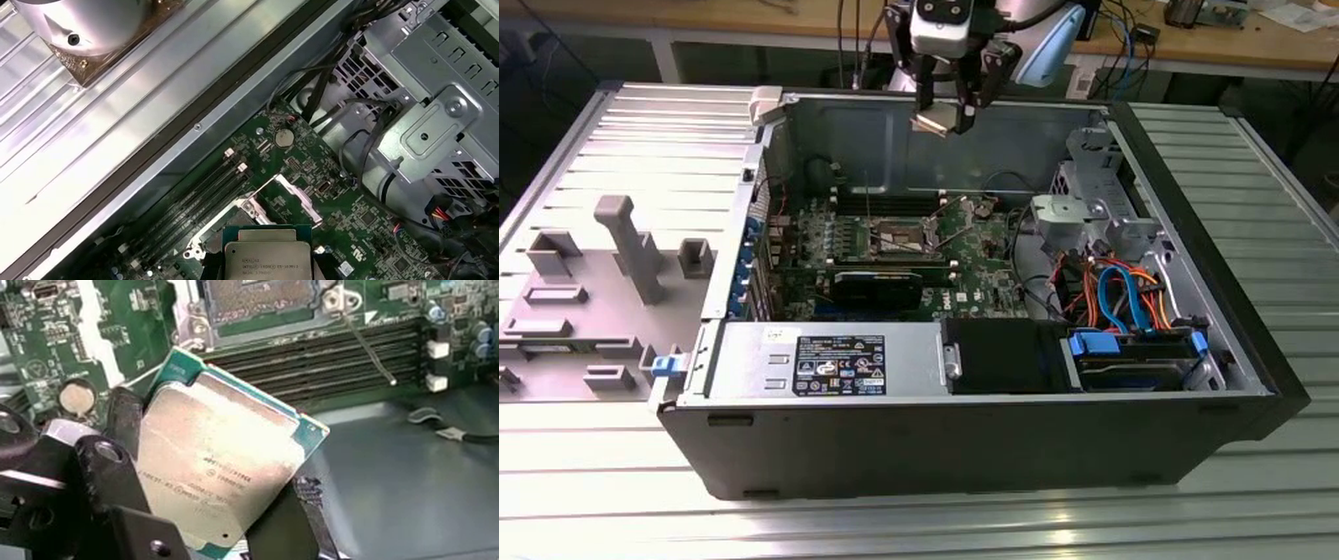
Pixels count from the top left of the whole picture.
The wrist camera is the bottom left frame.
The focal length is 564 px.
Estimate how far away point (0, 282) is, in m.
0.294
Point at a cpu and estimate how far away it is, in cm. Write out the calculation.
Location: (215, 460)
Edge pixels: (141, 422), (275, 496)
Size in the image = √((275 − 141)² + (496 − 422)²) = 153 px
Real size ≈ 4.1 cm
Depth = focal length × real size ÷ size in the image = 564 × 4.1 ÷ 153 = 15.1 cm
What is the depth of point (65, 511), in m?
0.111
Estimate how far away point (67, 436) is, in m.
0.124
